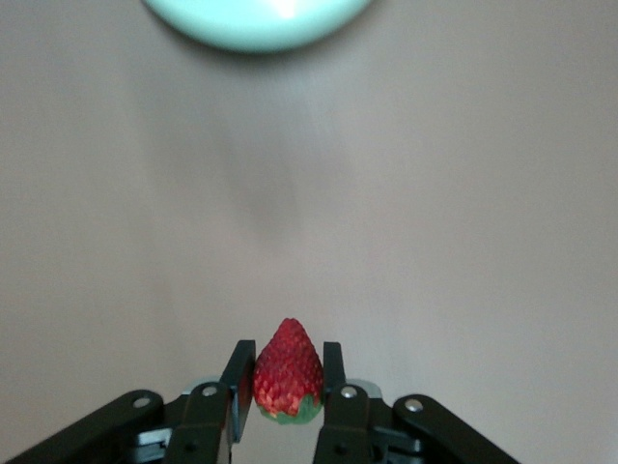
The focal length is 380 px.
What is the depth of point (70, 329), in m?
0.283
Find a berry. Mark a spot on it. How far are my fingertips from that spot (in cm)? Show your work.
Where the fingertips would meet: pixel (288, 377), depth ≈ 16.4 cm
Berry: pixel (288, 372), depth ≈ 13.3 cm
Forward = object depth - fingertip depth = 13.3 - 16.4 = -3.1 cm
Right of the fingertips ≈ 0.2 cm
Down from the fingertips ≈ -1.4 cm
Straight-line distance = sqrt(forward^2 + right^2 + down^2) = sqrt((-3.1)^2 + 0.2^2 + (-1.4)^2) = 3.4 cm
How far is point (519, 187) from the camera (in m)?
0.265
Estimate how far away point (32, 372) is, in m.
0.287
